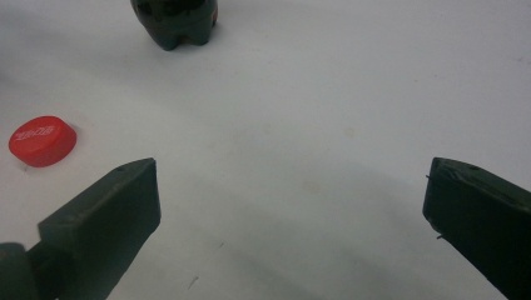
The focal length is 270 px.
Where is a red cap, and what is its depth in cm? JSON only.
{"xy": [43, 139], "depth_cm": 15.2}
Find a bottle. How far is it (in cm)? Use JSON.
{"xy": [178, 21], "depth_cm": 18.8}
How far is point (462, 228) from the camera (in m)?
0.073
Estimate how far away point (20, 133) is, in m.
0.155
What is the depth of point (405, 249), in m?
0.119
